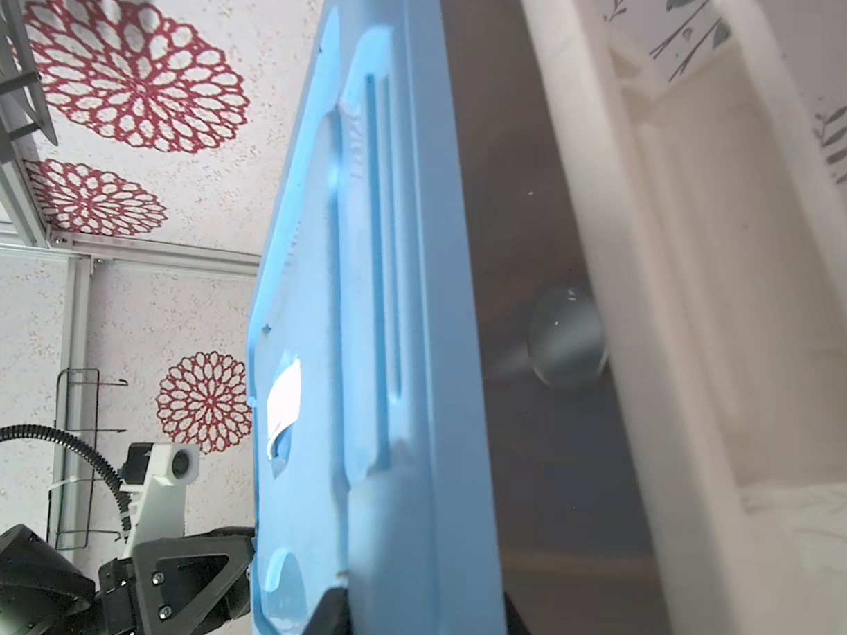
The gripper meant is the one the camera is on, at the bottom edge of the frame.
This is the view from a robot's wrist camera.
the blue lid at pixel <373, 467> from gripper fingertips = 1.4in.
